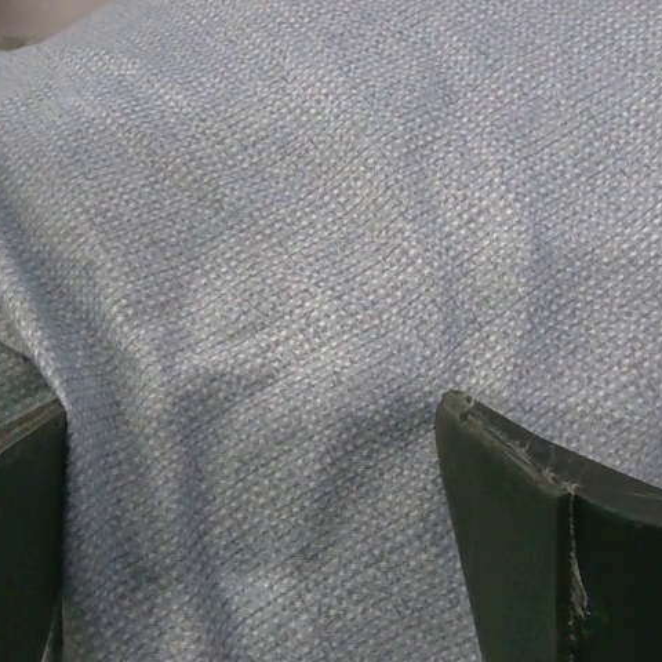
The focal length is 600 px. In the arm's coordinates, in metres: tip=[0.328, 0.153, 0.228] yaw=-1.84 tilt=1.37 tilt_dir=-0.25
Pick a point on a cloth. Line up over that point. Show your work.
Cloth: at (246, 219)
Going straight down, the gripper lands at: (269, 403)
Error right in the picture ≈ -0.006 m
Error up in the picture ≈ 0.047 m
Picture right, in the arm's axes = (cos(yaw), sin(yaw)) = (cos(-1.84), sin(-1.84)) = (-0.266, -0.964)
Picture up, in the arm's axes = (-sin(yaw), cos(yaw)) = (0.964, -0.266)
Move = error right × picture right + error up × picture up = -0.006 × (-0.266, -0.964) + 0.047 × (0.964, -0.266) = (0.047, -0.007) m
Target = tip + move = (0.328, 0.153) + (0.047, -0.007) = (0.375, 0.146) m
Distance to move = √(0.047² + (-0.007)²) = 0.048 m
Lined up before moving (within 0.02 m)? 0.048 ≥ 0.02, so no
